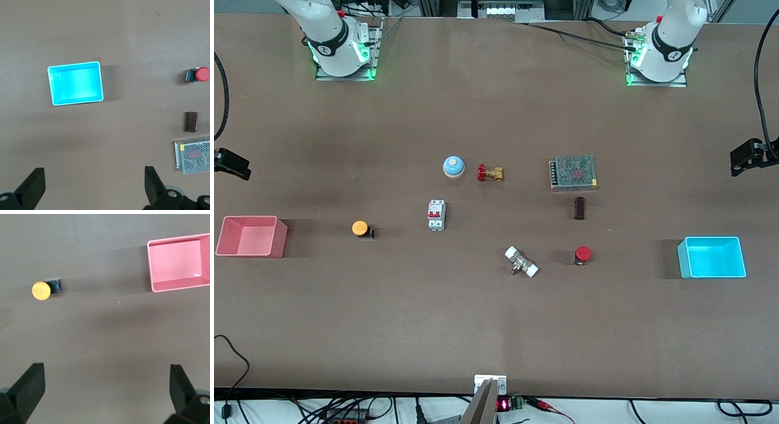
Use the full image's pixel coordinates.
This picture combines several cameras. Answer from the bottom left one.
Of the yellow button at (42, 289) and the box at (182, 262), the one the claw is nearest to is the yellow button.
